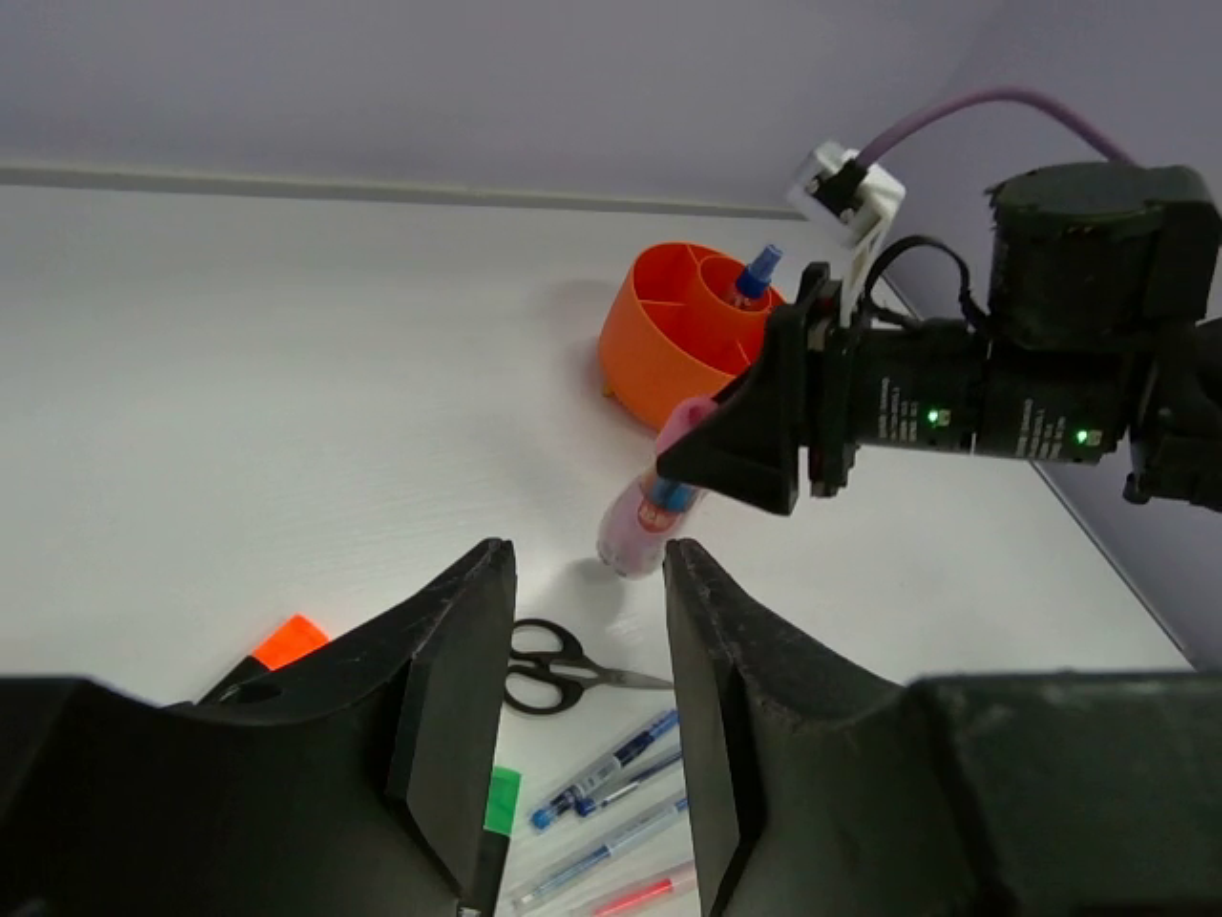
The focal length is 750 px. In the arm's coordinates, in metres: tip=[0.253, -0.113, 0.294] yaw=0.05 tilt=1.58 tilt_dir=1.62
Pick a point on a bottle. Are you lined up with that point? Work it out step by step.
Bottle: pixel (749, 291)
Where the gripper would land if lowered vertically: (386, 859)
Offset right in the image ≈ 0.175 m
Offset up in the image ≈ 0.364 m
Image right, in the arm's axes = (cos(yaw), sin(yaw)) = (cos(0.05), sin(0.05)) = (0.999, 0.050)
Image up, in the arm's axes = (-sin(yaw), cos(yaw)) = (-0.050, 0.999)
Move = offset right × image right + offset up × image up = 0.175 × (0.999, 0.050) + 0.364 × (-0.050, 0.999) = (0.157, 0.372) m
New position = tip + move = (0.253, -0.113) + (0.157, 0.372) = (0.410, 0.259) m
Distance to move = √(0.157² + 0.372²) = 0.404 m
Lined up (within 0.02 m)? 0.404 ≥ 0.02, so no
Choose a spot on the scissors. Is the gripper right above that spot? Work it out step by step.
Scissors: pixel (569, 658)
Where the gripper would land if lowered vertically: (386, 859)
Offset right in the image ≈ 0.088 m
Offset up in the image ≈ 0.118 m
Image right, in the arm's axes = (cos(yaw), sin(yaw)) = (cos(0.05), sin(0.05)) = (0.999, 0.050)
Image up, in the arm's axes = (-sin(yaw), cos(yaw)) = (-0.050, 0.999)
Move = offset right × image right + offset up × image up = 0.088 × (0.999, 0.050) + 0.118 × (-0.050, 0.999) = (0.082, 0.122) m
New position = tip + move = (0.253, -0.113) + (0.082, 0.122) = (0.335, 0.009) m
Distance to move = √(0.082² + 0.122²) = 0.147 m
Lined up (within 0.02 m)? 0.147 ≥ 0.02, so no
